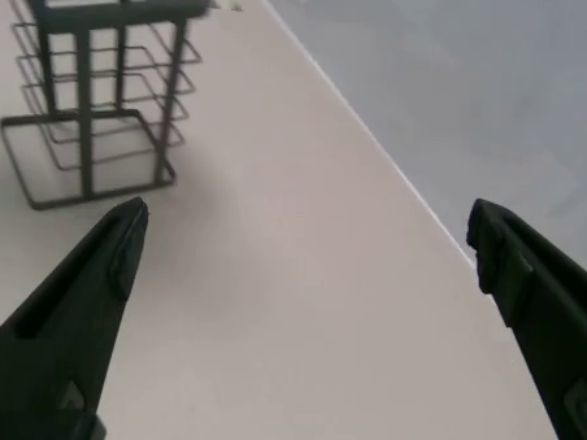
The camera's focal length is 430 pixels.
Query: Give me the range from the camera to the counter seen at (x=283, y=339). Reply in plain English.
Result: Estimated at 413 mm.
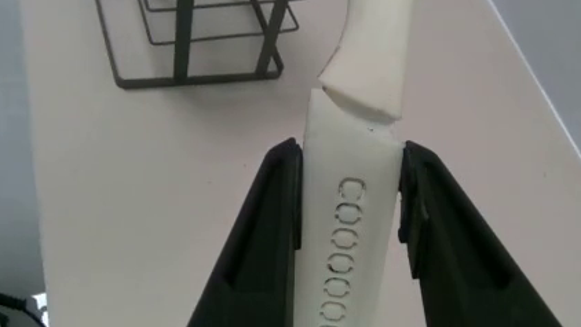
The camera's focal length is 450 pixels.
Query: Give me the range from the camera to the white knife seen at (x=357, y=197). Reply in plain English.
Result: Estimated at 114 mm.
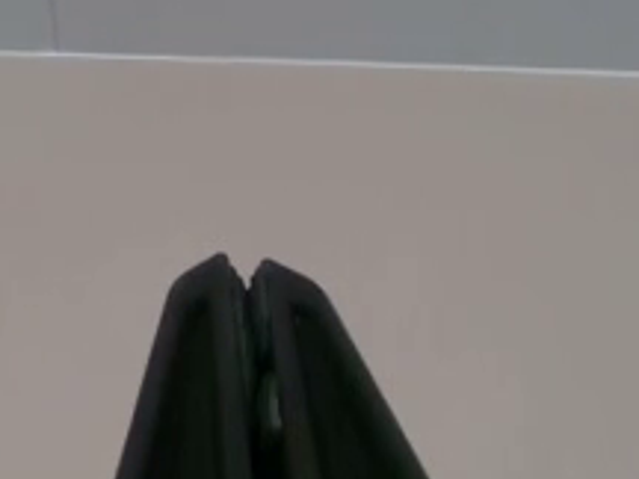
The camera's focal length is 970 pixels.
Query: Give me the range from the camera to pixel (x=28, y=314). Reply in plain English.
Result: Estimated at 472 mm.
